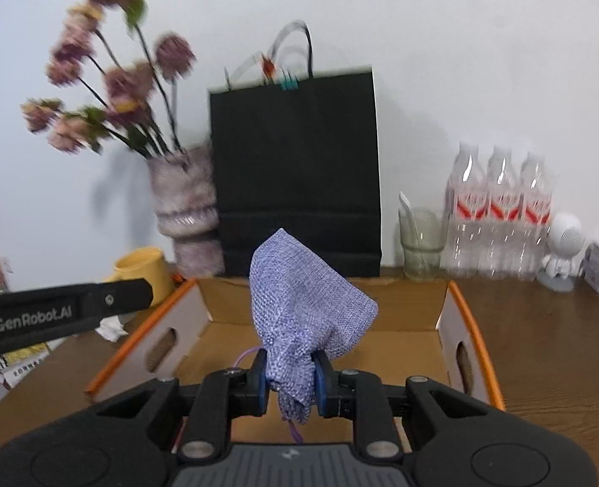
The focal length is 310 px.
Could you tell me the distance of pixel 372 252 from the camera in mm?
454

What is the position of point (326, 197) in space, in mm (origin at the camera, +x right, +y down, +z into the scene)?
(39, -66, 449)

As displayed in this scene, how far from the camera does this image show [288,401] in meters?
0.117

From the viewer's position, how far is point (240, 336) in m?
0.396

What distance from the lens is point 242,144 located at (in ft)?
1.502

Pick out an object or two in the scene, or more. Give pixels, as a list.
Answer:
- glass (422, 240)

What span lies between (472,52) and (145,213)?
0.768 meters

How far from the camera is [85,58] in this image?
330mm

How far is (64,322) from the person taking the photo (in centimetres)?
8.9

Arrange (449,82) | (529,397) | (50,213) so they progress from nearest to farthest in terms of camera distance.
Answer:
(529,397)
(449,82)
(50,213)

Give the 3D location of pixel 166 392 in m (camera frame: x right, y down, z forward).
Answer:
(-0.037, 0.040, 0.074)

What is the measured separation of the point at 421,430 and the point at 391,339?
0.315 metres

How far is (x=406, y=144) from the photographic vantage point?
499mm

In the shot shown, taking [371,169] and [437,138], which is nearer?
[371,169]

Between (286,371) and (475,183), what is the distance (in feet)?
1.503

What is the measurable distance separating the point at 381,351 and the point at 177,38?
0.502 metres

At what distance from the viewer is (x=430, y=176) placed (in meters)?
0.507

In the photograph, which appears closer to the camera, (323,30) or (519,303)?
(519,303)
